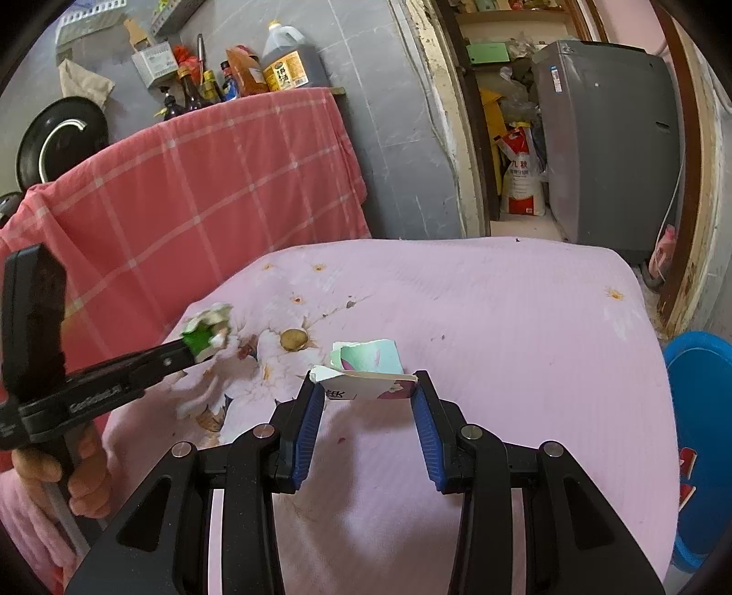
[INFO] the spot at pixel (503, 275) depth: 195 mm.
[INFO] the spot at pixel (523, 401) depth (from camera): 114 mm.
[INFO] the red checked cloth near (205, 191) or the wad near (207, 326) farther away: The red checked cloth.
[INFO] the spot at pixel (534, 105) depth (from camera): 942 mm.
